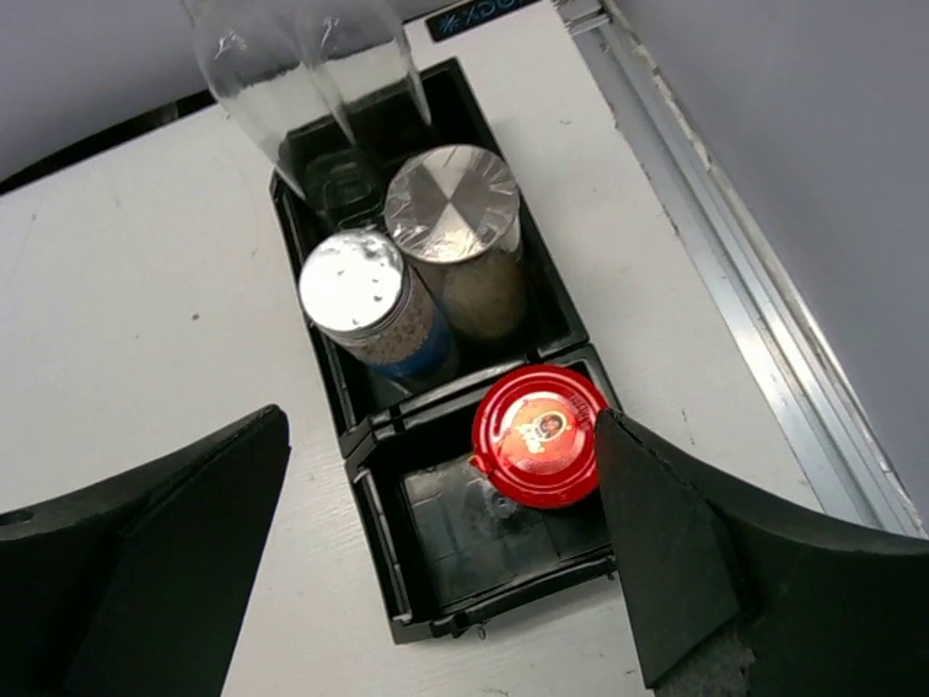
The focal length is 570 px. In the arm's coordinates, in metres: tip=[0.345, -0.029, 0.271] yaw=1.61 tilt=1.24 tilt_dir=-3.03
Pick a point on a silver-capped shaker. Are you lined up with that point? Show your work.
Silver-capped shaker: pixel (453, 206)
Spot straight below the gripper: (505, 481)
Gap right in the picture ≈ -0.020 m
Gap up in the picture ≈ 0.134 m
Picture right, in the arm's axes = (cos(yaw), sin(yaw)) = (cos(1.61), sin(1.61)) = (-0.039, 0.999)
Picture up, in the arm's axes = (-sin(yaw), cos(yaw)) = (-0.999, -0.039)
Move = gap right × picture right + gap up × picture up = -0.020 × (-0.039, 0.999) + 0.134 × (-0.999, -0.039) = (-0.133, -0.025) m
Target = tip + move = (0.345, -0.029) + (-0.133, -0.025) = (0.212, -0.054) m
Distance to move = √((-0.133)² + (-0.025)²) = 0.135 m
Lined up (within 0.02 m)? 0.135 ≥ 0.02, so no
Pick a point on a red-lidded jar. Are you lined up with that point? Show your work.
Red-lidded jar: pixel (540, 436)
Spot straight below the gripper: (505, 481)
Gap right in the picture ≈ 0.017 m
Gap up in the picture ≈ 0.020 m
Picture right, in the arm's axes = (cos(yaw), sin(yaw)) = (cos(1.61), sin(1.61)) = (-0.039, 0.999)
Picture up, in the arm's axes = (-sin(yaw), cos(yaw)) = (-0.999, -0.039)
Move = gap right × picture right + gap up × picture up = 0.017 × (-0.039, 0.999) + 0.020 × (-0.999, -0.039) = (-0.021, 0.016) m
Target = tip + move = (0.345, -0.029) + (-0.021, 0.016) = (0.324, -0.013) m
Distance to move = √((-0.021)² + 0.016²) = 0.026 m
Lined up (within 0.02 m)? 0.026 ≥ 0.02, so no
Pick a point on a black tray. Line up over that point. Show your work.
Black tray: pixel (372, 540)
Spot straight below the gripper: (505, 481)
Gap right in the picture ≈ -0.098 m
Gap up in the picture ≈ -0.022 m
Picture right, in the arm's axes = (cos(yaw), sin(yaw)) = (cos(1.61), sin(1.61)) = (-0.039, 0.999)
Picture up, in the arm's axes = (-sin(yaw), cos(yaw)) = (-0.999, -0.039)
Move = gap right × picture right + gap up × picture up = -0.098 × (-0.039, 0.999) + (-0.022) × (-0.999, -0.039) = (0.026, -0.097) m
Target = tip + move = (0.345, -0.029) + (0.026, -0.097) = (0.371, -0.126) m
Distance to move = √(0.026² + (-0.097)²) = 0.100 m
Already lined up (within 0.02 m)? 0.100 ≥ 0.02, so no
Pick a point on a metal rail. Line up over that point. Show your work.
Metal rail: pixel (726, 276)
Spot straight below the gripper: (505, 481)
Gap right in the picture ≈ 0.150 m
Gap up in the picture ≈ 0.167 m
Picture right, in the arm's axes = (cos(yaw), sin(yaw)) = (cos(1.61), sin(1.61)) = (-0.039, 0.999)
Picture up, in the arm's axes = (-sin(yaw), cos(yaw)) = (-0.999, -0.039)
Move = gap right × picture right + gap up × picture up = 0.150 × (-0.039, 0.999) + 0.167 × (-0.999, -0.039) = (-0.173, 0.143) m
Target = tip + move = (0.345, -0.029) + (-0.173, 0.143) = (0.172, 0.114) m
Distance to move = √((-0.173)² + 0.143²) = 0.224 m
Already lined up (within 0.02 m)? 0.224 ≥ 0.02, so no
